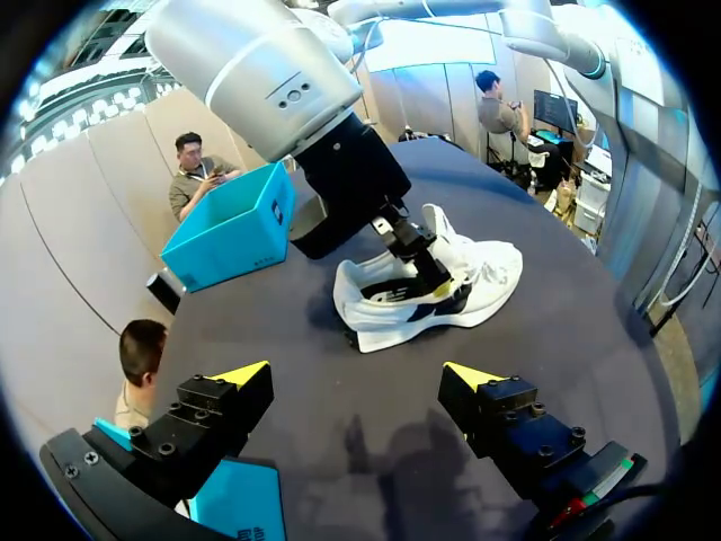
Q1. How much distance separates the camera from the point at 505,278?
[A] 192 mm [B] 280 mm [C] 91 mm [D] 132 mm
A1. [B] 280 mm

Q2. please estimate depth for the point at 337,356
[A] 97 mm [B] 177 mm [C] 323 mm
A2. [C] 323 mm

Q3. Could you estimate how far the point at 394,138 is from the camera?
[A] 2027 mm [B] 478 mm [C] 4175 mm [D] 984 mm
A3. [A] 2027 mm

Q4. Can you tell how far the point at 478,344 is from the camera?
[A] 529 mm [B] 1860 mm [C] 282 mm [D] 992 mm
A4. [C] 282 mm

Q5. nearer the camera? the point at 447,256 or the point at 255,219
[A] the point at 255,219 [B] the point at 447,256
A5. [B] the point at 447,256

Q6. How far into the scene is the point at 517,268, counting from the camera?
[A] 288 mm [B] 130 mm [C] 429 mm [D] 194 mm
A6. [A] 288 mm

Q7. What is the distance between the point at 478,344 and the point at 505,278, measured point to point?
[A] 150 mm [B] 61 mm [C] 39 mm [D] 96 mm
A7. [D] 96 mm

